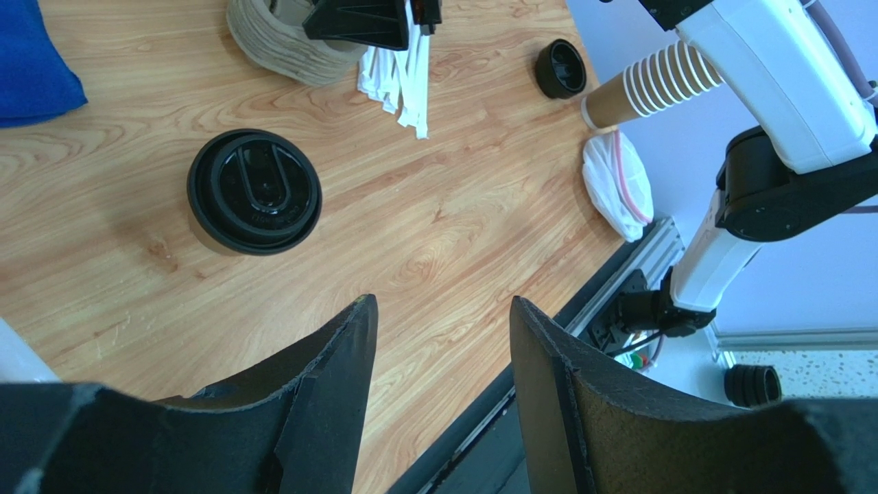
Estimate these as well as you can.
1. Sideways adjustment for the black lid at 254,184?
left by 128 mm
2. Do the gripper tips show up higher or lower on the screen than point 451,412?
higher
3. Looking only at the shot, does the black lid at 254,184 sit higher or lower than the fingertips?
higher
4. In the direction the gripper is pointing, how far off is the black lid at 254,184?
142 mm
